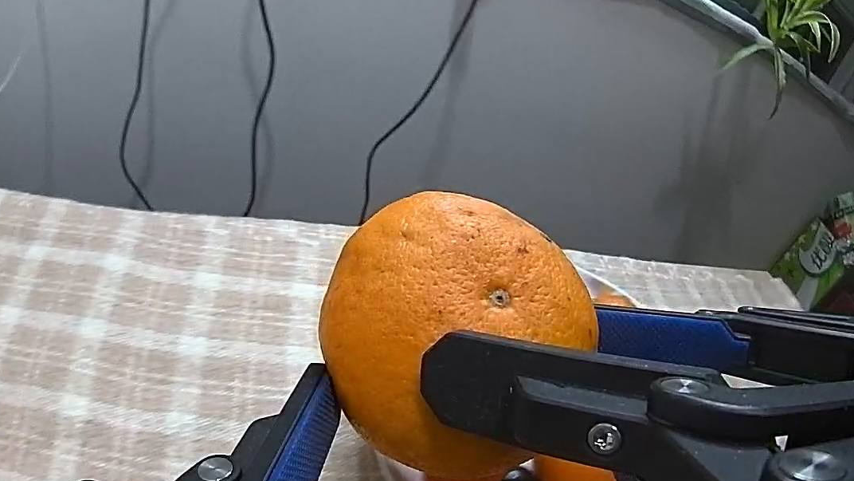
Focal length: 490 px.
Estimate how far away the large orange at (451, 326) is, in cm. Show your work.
True span ≈ 6.4 cm
Edge pixels: (376, 448), (519, 217)
Apparent span = √((519 − 376)² + (448 − 217)²) = 272 px
Depth = focal length × true span ÷ apparent span = 490 × 6.4 ÷ 272 = 11.5 cm
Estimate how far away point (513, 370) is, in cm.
8.3
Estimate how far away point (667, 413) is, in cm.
6.1
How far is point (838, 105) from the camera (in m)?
0.54
